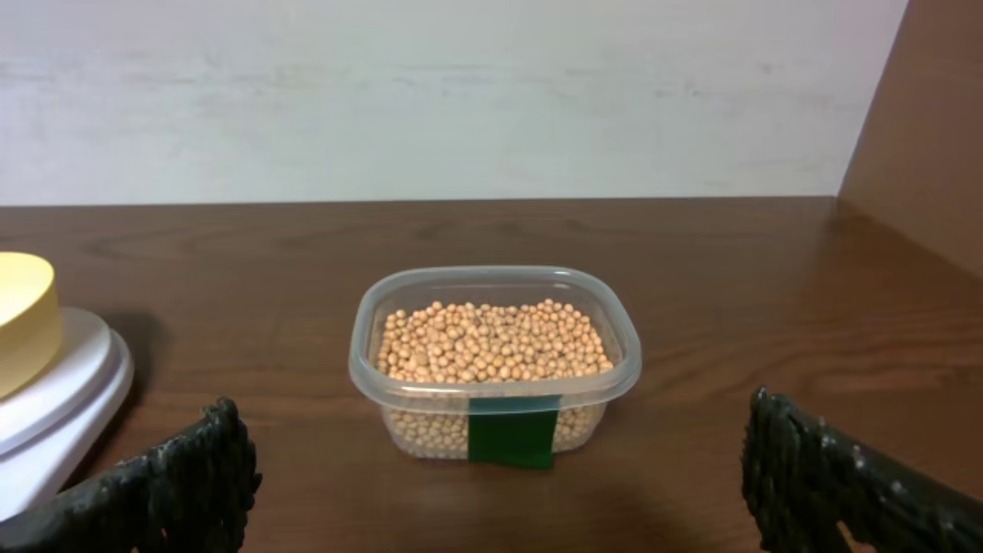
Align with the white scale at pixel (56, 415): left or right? left
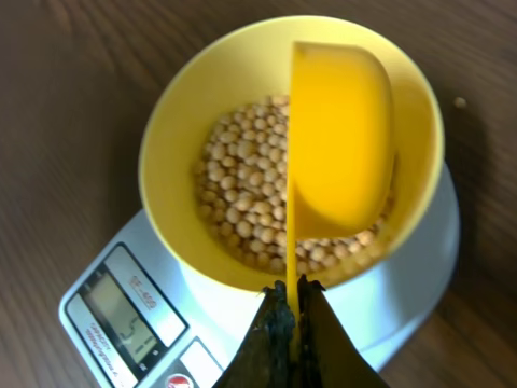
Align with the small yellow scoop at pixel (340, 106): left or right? right
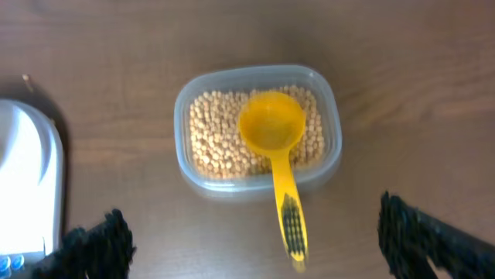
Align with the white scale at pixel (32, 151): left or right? left
